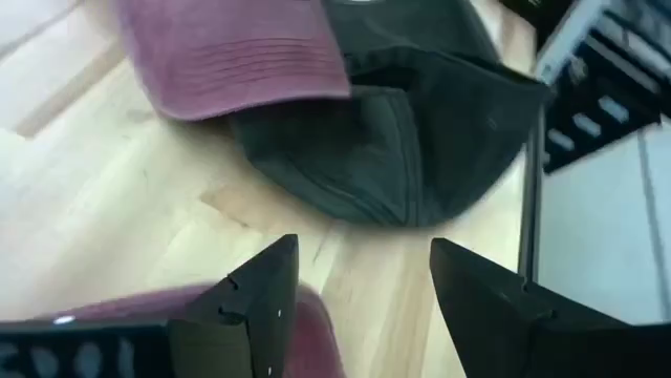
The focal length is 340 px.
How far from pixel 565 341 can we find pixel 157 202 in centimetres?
22.5

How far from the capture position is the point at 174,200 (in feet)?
0.731

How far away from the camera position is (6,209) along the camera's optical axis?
7.31 inches

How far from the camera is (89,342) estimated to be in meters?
0.035

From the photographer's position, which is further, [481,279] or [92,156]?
[92,156]

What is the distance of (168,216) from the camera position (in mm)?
217

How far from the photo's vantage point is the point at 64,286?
7.10 inches

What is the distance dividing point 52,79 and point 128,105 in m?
0.046

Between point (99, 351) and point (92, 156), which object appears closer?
point (99, 351)

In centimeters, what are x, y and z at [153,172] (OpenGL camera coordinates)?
(-12.3, 1.3, -22.5)

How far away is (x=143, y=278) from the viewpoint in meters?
0.196

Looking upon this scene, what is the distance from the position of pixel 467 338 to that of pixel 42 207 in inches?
9.13

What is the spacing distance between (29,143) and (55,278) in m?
0.086

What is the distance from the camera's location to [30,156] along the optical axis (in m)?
0.200

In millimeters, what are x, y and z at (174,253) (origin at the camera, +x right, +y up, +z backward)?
(-101, -38, -209)

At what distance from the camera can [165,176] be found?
0.227m

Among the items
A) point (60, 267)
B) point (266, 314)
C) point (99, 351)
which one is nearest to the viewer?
point (99, 351)
